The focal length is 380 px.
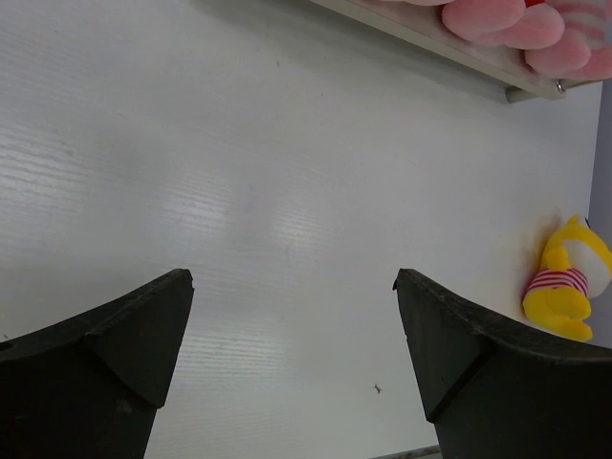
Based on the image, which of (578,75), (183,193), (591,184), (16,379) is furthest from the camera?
(591,184)

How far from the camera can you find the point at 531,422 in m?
0.06

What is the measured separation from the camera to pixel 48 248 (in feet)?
0.71

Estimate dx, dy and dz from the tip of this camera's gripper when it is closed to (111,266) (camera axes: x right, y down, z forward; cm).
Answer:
(-11.9, 0.4, 8.5)

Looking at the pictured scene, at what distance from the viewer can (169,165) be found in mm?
255

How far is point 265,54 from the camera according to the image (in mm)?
296

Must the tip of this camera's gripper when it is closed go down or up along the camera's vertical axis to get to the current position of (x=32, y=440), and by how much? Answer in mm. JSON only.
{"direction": "down", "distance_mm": 21}

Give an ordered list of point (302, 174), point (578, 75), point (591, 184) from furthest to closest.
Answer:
point (591, 184) → point (578, 75) → point (302, 174)

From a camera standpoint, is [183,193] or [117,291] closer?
[117,291]

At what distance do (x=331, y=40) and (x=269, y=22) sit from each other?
0.212 ft

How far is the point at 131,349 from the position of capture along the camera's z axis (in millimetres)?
100

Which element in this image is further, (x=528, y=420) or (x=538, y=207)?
(x=538, y=207)

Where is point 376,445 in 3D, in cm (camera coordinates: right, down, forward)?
(7.0, 21.7, 38.3)

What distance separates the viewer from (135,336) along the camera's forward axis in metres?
0.10

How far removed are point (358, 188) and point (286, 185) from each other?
82 mm

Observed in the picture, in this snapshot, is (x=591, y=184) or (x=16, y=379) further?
(x=591, y=184)

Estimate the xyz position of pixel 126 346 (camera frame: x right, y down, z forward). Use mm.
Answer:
(-48, 29, 97)

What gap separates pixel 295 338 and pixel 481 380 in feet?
0.83

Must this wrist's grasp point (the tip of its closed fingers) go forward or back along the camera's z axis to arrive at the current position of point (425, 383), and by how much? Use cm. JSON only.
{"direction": "back", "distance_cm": 3.2}

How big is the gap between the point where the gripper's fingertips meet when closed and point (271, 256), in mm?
156

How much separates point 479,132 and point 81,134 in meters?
0.45

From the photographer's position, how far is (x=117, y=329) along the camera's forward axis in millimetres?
92

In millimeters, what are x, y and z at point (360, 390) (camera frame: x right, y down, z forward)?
(52, 154, 368)

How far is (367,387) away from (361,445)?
57 mm

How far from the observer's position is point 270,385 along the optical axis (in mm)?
306

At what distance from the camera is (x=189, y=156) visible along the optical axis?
262 millimetres

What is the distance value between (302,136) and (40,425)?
0.28m
